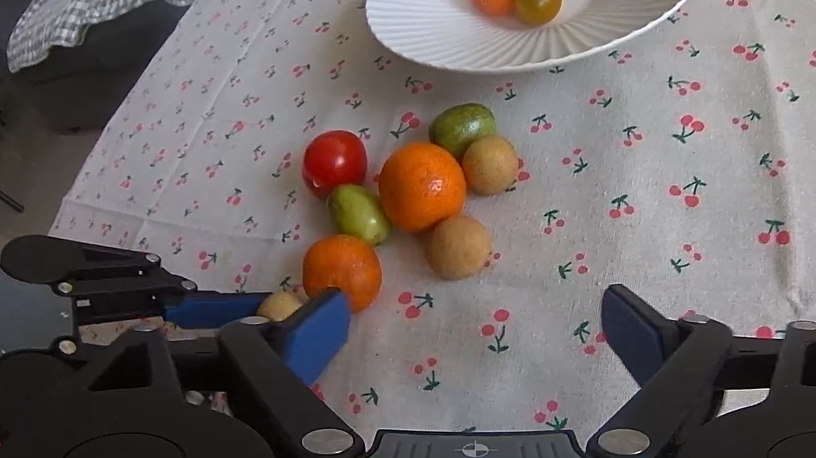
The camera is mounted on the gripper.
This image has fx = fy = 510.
To place the red tomato located at [334, 158] at the cherry-print cloth located at [805, 146], the robot would have to move it horizontally to the right in the image.
The cherry-print cloth located at [805, 146], as compared with the pale tan round fruit located at [459, 243], is found further to the right in the image.
In image terms, the vertical direction the pale tan round fruit located at [459, 243] must move to reach the red tomato located at [334, 158] is up.
In image terms, the vertical direction the pale tan round fruit located at [459, 243] must move to reach the cherry-print cloth located at [805, 146] is up.
